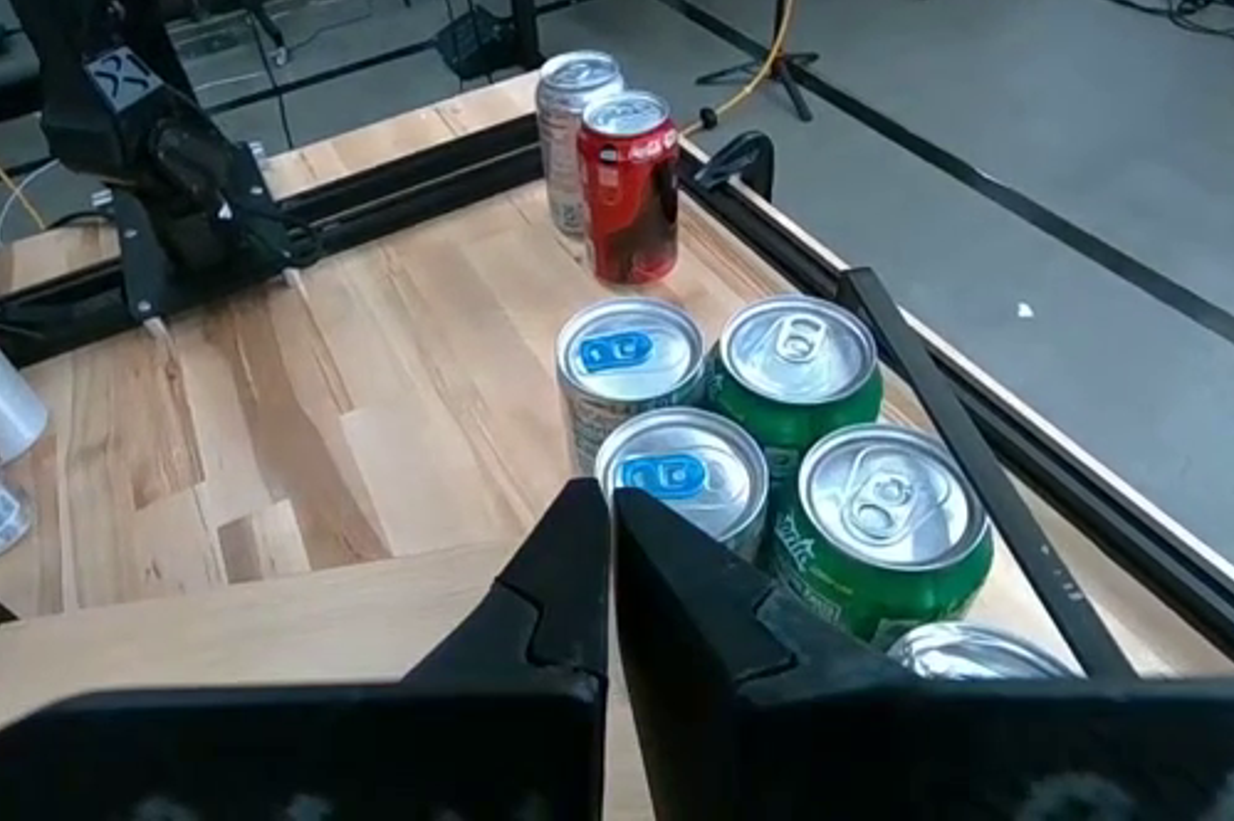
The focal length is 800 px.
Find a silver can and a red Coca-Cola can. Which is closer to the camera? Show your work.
Silver can: pixel (579, 75), depth ~ 55.7 cm
Red Coca-Cola can: pixel (629, 132), depth ~ 50.1 cm
Compare the depths: 50.1 < 55.7
Answer: red Coca-Cola can
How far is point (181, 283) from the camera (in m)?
0.603
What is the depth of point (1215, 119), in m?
2.170
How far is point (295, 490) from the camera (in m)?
0.482
